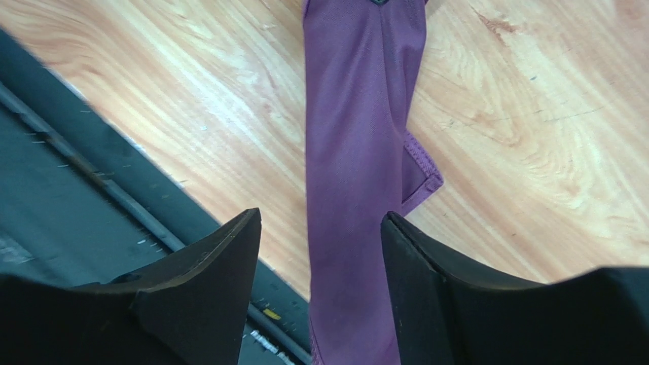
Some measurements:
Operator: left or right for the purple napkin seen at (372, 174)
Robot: My answer: right.
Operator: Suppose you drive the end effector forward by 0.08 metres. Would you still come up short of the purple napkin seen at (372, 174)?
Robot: nope
